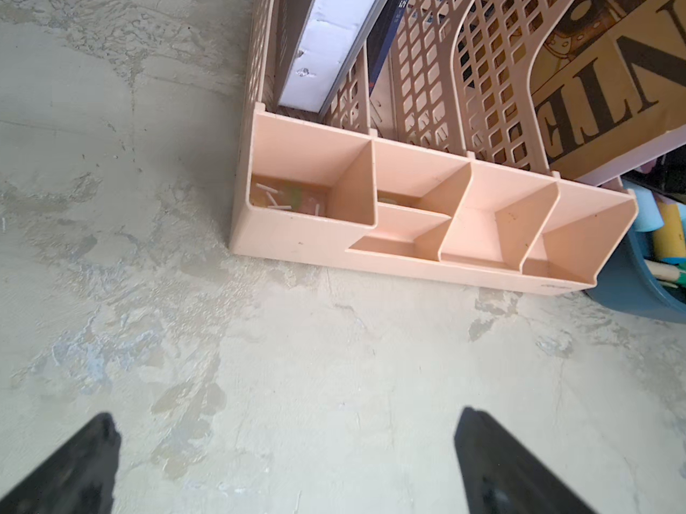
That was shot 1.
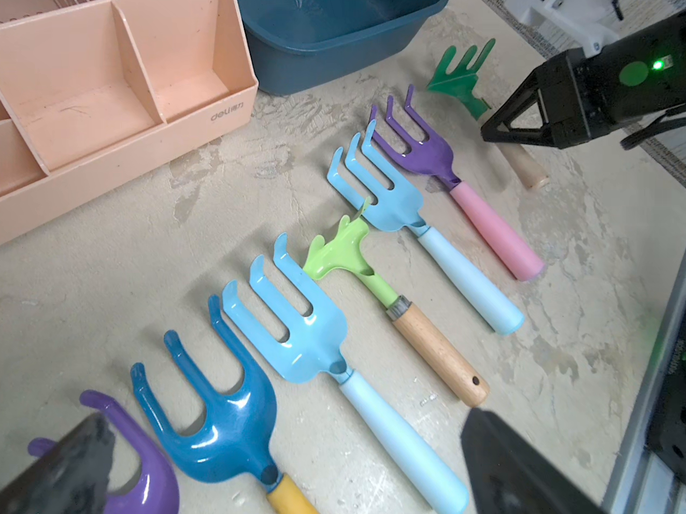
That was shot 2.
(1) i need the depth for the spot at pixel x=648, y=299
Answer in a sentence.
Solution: The camera sees the spot at pixel x=648, y=299 at a depth of 43.0 centimetres.
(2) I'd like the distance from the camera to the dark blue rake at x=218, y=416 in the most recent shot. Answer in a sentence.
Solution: Measured from the camera, the dark blue rake at x=218, y=416 in the most recent shot is 22.7 centimetres away.
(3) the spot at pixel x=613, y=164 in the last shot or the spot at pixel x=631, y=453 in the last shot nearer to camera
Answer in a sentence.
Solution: Between the spot at pixel x=613, y=164 in the last shot and the spot at pixel x=631, y=453 in the last shot, the lens is nearest to the spot at pixel x=631, y=453 in the last shot.
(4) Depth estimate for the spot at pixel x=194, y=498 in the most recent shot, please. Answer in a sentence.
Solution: Along the camera's viewing axis, the spot at pixel x=194, y=498 in the most recent shot is 21.2 centimetres out.
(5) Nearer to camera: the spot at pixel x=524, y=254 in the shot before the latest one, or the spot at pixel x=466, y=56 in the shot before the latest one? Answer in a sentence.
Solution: Between the spot at pixel x=524, y=254 in the shot before the latest one and the spot at pixel x=466, y=56 in the shot before the latest one, the one closer to the camera is the spot at pixel x=524, y=254 in the shot before the latest one.
